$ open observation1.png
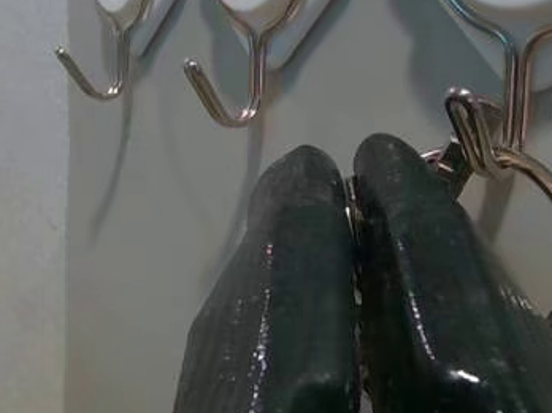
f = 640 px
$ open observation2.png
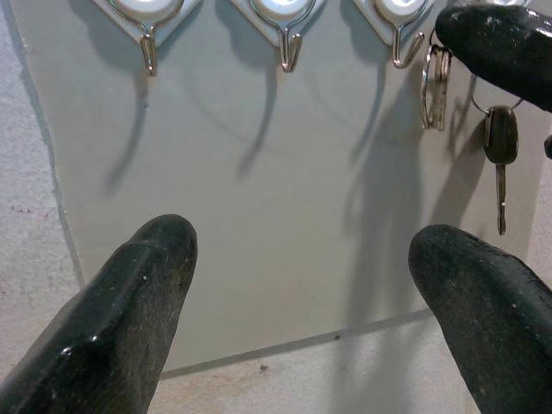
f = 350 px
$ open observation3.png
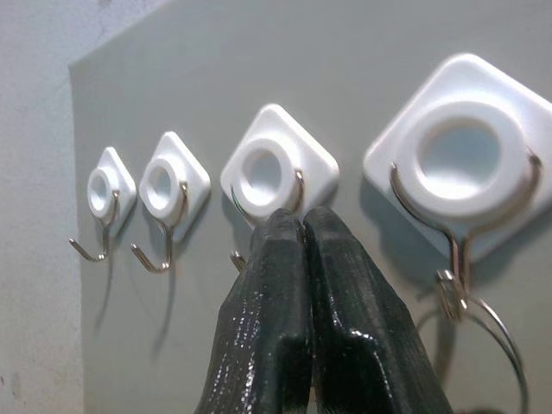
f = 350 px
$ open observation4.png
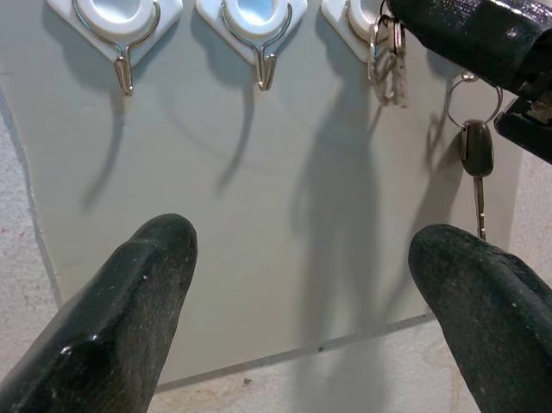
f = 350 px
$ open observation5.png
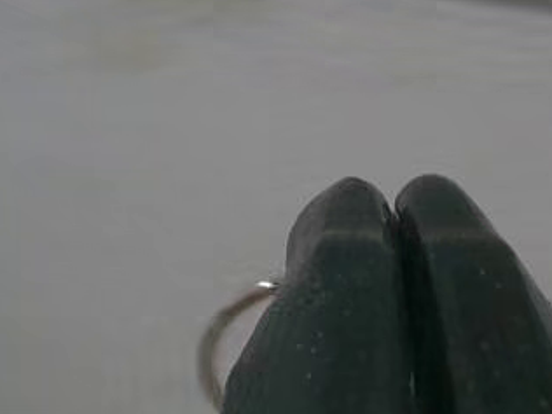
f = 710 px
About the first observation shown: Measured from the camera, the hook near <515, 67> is 97 mm away.
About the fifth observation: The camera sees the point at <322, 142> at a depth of 256 mm.
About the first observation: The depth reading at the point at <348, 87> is 128 mm.
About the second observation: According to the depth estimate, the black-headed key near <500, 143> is 195 mm from the camera.
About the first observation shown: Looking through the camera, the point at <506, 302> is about 68 mm away.
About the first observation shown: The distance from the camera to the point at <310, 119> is 138 mm.
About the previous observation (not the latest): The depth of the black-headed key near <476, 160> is 200 mm.
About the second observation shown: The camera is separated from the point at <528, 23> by 142 mm.
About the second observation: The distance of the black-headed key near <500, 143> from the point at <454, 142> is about 24 mm.
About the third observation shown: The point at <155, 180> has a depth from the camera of 173 mm.
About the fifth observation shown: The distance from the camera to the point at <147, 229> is 326 mm.
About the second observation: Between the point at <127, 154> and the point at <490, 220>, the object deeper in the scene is the point at <490, 220>.
